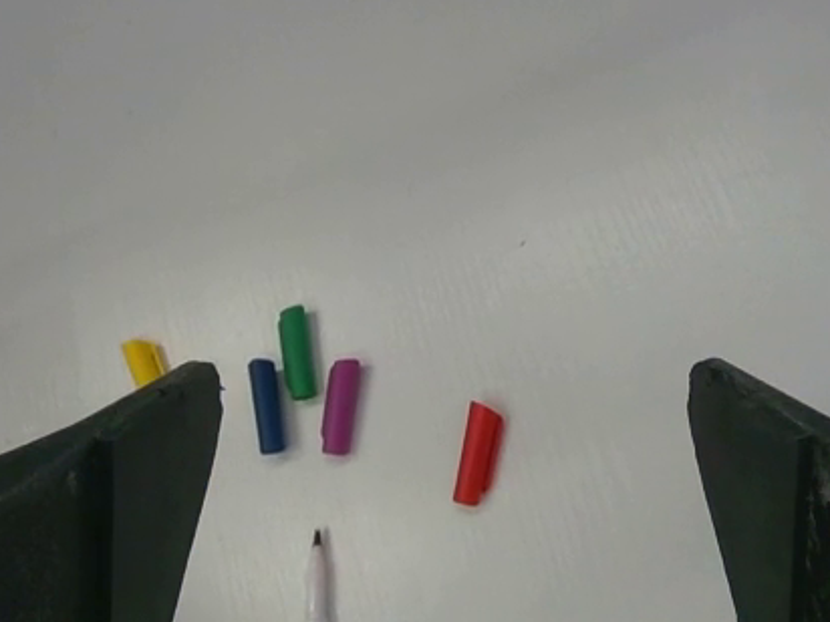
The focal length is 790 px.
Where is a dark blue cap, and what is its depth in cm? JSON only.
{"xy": [264, 379], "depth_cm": 35.1}
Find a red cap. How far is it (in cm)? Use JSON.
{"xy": [482, 433], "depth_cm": 32.4}
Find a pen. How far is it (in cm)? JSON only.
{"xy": [317, 570], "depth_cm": 33.2}
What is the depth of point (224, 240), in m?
0.385
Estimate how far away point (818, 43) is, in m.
0.337
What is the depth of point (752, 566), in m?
0.119
